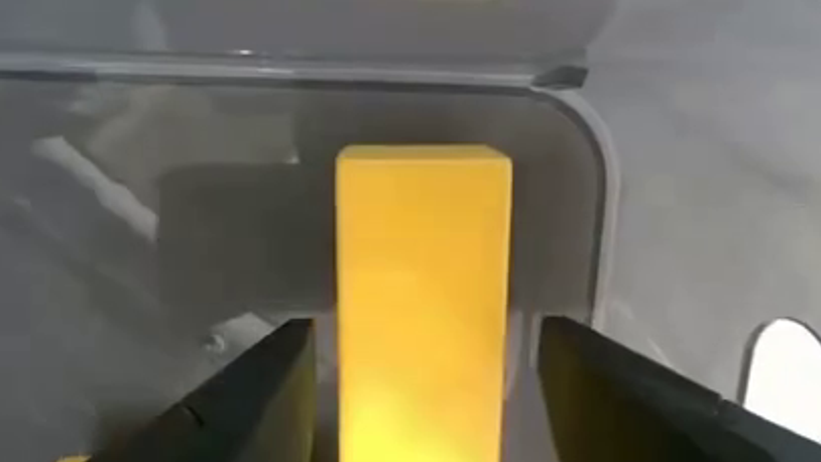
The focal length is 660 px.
How far off is the yellow block at (x=422, y=311) from the hand's fingertips (millimetres)? Just the number.
Answer:
8
